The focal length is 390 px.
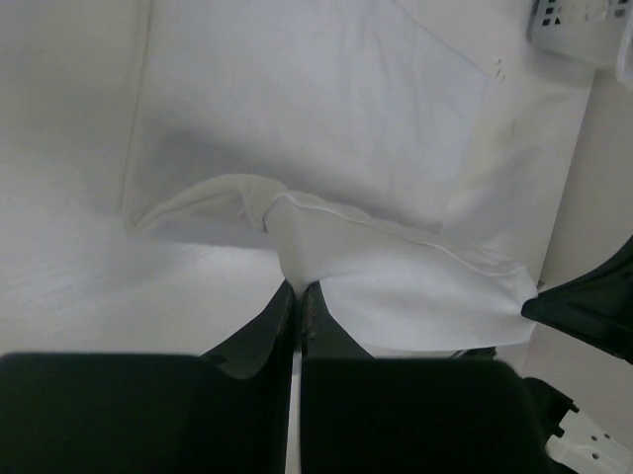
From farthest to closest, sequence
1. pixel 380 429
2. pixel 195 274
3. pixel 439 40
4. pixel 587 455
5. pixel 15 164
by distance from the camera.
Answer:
pixel 587 455 > pixel 439 40 > pixel 195 274 > pixel 15 164 > pixel 380 429

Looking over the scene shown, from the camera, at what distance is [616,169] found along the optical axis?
24.10 inches

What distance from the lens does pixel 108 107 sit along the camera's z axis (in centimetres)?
19.1

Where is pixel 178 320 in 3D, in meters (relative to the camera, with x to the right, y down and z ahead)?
(-0.092, 0.053, 0.259)

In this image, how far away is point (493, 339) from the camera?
0.31 meters

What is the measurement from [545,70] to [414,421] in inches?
22.35

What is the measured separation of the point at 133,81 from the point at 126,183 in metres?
0.05

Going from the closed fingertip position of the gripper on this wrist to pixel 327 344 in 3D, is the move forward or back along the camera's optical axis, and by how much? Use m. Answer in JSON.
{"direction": "back", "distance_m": 0.064}

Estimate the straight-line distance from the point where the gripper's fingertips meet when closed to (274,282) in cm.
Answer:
15.7

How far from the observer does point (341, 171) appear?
0.31 metres

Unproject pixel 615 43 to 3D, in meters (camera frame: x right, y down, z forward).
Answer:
(0.265, -0.175, 0.341)

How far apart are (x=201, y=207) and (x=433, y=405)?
0.23m

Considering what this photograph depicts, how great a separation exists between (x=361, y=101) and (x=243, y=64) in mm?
104

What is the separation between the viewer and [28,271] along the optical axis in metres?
0.19

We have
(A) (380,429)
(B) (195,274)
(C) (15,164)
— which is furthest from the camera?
(B) (195,274)

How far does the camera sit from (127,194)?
0.21 m

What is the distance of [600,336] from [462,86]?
0.830ft

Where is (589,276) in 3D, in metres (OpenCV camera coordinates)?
(0.230, 0.031, 0.324)

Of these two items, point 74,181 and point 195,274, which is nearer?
point 74,181

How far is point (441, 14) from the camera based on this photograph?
1.055ft

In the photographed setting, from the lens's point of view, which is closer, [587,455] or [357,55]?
[357,55]

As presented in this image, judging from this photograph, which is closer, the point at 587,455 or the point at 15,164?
the point at 15,164

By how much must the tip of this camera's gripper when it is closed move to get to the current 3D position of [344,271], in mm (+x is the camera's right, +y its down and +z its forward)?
(18, -4, 12)

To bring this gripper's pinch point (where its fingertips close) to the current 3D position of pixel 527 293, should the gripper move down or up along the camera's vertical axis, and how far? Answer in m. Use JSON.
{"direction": "down", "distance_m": 0.029}

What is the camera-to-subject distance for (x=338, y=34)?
263 millimetres

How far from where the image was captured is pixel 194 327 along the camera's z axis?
269 millimetres

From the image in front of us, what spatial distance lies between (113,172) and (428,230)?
0.32 m
